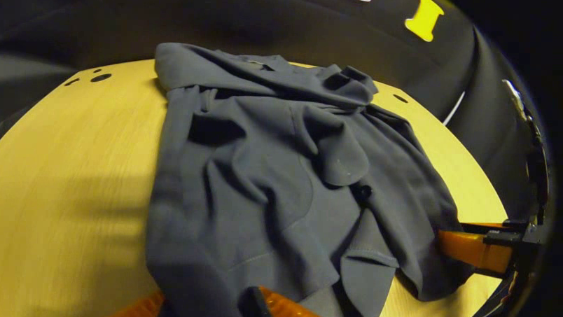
Estimate the depth separation of the surface at 350,235 relative to the surface at 363,276. In cm, please. 3.4 centimeters
Estimate the depth separation of the surface at 213,122 relative to the surface at 386,279. In cm, please. 5.9 centimeters
Estimate the depth separation of the surface at 330,151 relative to the surface at 297,262. In cm, please. 8.0 centimeters
Say how far the surface at 350,235 is from the surface at 213,122. In cm, please. 16.5 centimeters
